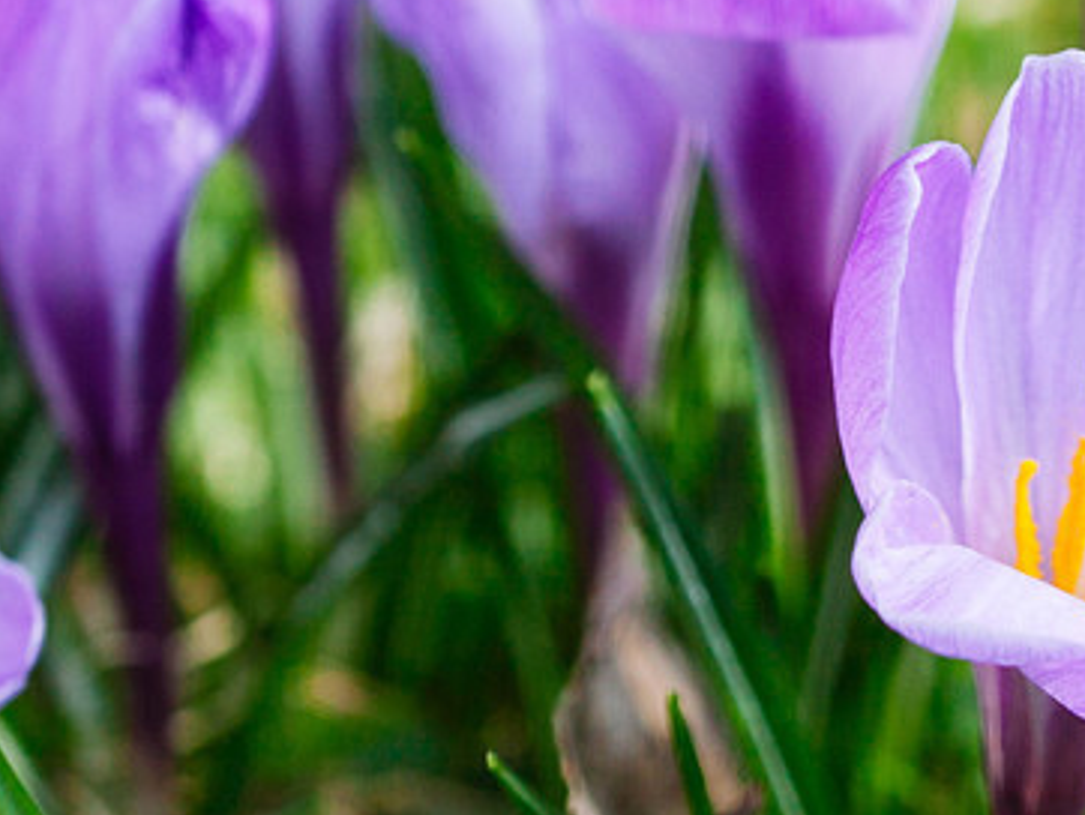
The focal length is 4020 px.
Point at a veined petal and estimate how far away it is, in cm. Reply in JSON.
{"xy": [903, 328], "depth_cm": 28.8}
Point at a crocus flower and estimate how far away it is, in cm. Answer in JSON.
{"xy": [91, 142], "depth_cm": 32.7}
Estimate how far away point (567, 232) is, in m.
0.353
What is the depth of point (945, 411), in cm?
29.3
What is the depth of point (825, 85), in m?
0.327
